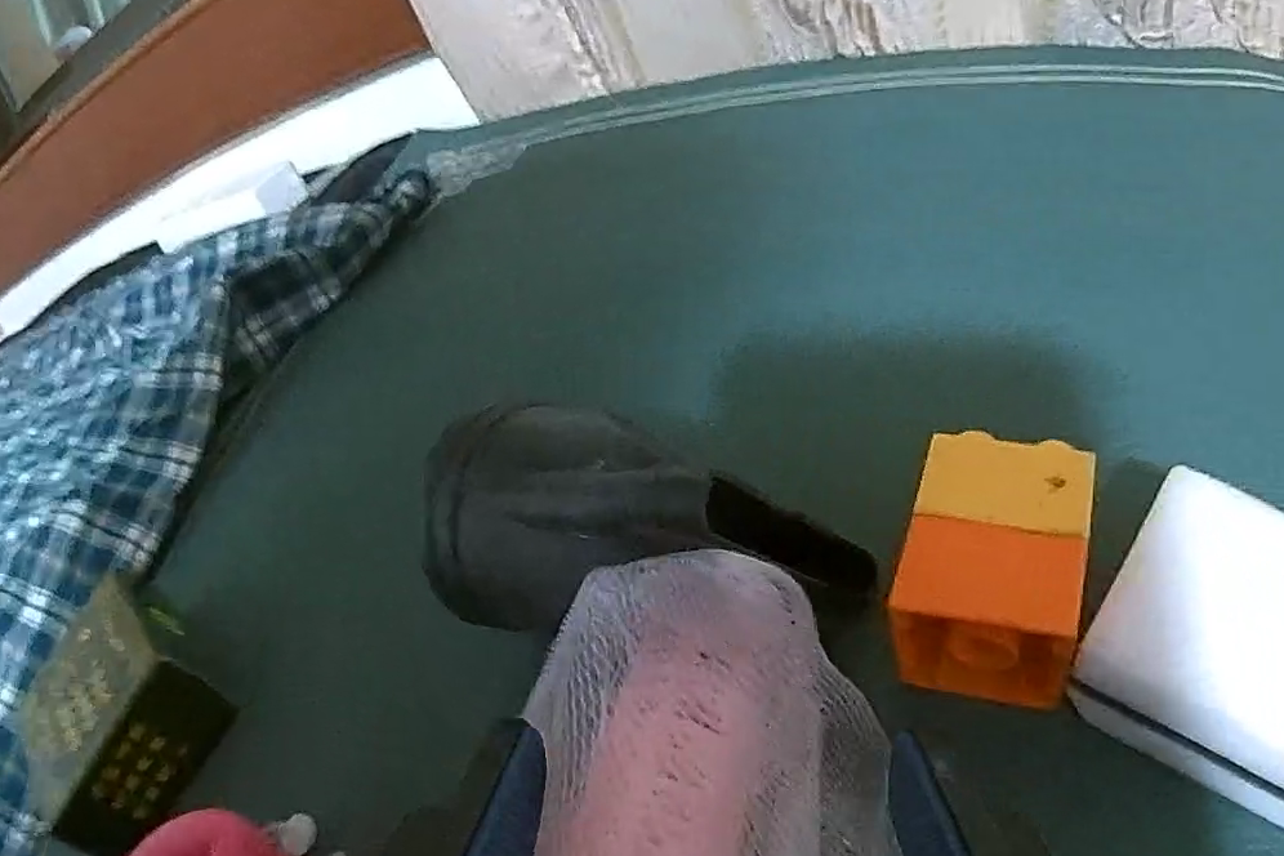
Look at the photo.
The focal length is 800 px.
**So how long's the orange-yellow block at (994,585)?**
1.9 inches

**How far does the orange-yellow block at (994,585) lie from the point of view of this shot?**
4.9 inches

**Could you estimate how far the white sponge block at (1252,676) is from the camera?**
4.1 inches

